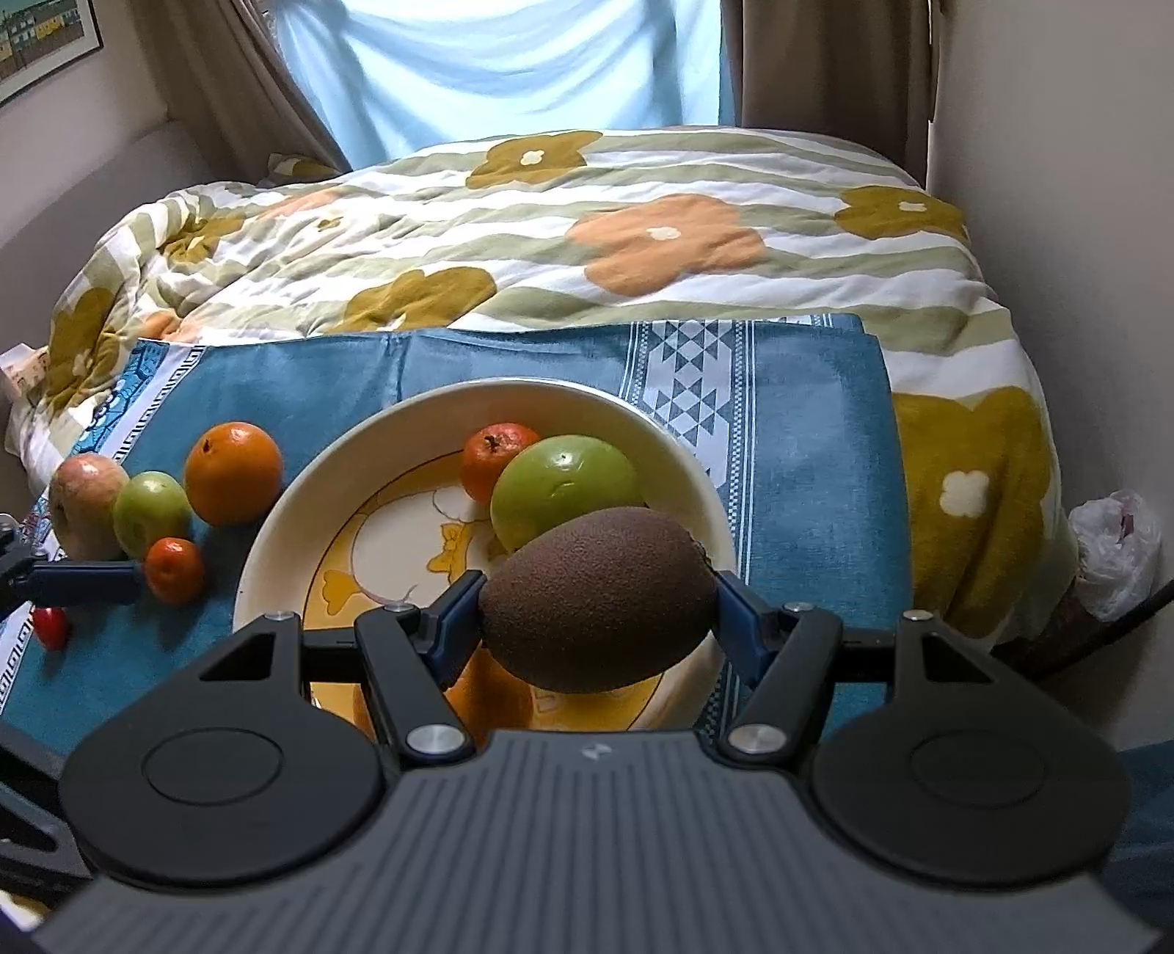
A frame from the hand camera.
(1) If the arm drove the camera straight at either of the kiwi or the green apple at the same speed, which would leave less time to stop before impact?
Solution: The kiwi
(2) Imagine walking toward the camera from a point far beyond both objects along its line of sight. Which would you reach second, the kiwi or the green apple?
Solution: The kiwi
